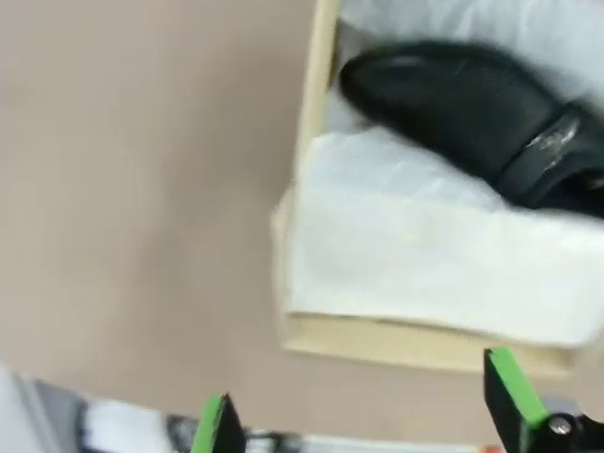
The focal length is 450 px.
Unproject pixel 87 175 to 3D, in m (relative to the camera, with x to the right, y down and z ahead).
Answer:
(-0.234, -0.057, 0.457)

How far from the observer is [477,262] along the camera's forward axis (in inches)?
13.87

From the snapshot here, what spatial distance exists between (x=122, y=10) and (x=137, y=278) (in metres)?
0.291

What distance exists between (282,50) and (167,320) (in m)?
0.325

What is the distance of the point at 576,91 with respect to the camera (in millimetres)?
290

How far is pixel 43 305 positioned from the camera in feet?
1.743

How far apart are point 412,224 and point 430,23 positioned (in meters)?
0.150

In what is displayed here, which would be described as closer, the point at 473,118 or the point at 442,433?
the point at 473,118

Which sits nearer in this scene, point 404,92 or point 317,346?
point 404,92

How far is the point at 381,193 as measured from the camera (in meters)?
0.310

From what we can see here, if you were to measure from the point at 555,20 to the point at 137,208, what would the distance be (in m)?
0.424

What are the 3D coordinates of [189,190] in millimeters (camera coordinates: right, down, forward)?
(-114, -37, 450)

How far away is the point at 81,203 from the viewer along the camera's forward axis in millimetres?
470

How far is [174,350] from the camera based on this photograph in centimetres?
52.7

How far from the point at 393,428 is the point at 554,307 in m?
0.272

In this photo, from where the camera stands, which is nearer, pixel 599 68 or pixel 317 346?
pixel 599 68

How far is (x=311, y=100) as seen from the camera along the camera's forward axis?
0.942ft

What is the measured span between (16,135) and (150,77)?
0.619 feet

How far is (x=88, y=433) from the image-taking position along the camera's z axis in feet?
2.010

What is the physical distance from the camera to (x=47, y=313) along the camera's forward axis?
1.756 ft

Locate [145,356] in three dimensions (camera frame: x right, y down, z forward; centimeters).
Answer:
(-20.0, 16.2, 53.8)
